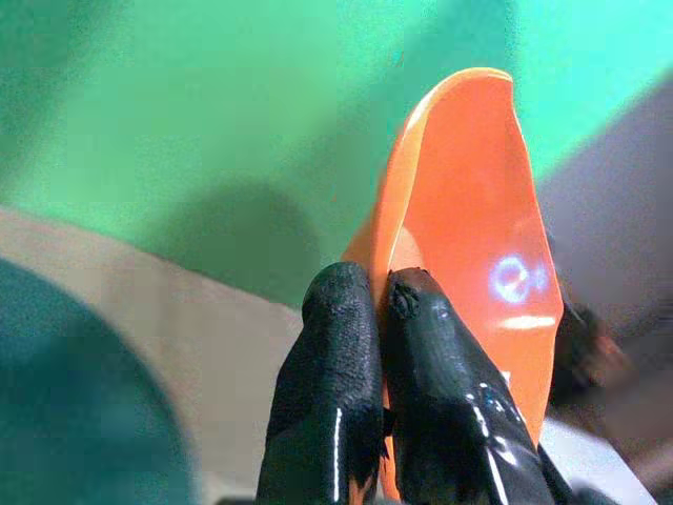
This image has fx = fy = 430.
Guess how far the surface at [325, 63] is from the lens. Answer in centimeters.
Roughly 27.9 cm.
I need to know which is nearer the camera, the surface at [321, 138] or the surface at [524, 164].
The surface at [524, 164].
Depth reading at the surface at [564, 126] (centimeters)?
Roughly 40.1 cm.
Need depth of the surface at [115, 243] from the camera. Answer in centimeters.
Roughly 31.5 cm.
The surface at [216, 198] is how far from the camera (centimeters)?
Roughly 32.1 cm.
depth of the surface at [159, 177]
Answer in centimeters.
Roughly 29.1 cm.
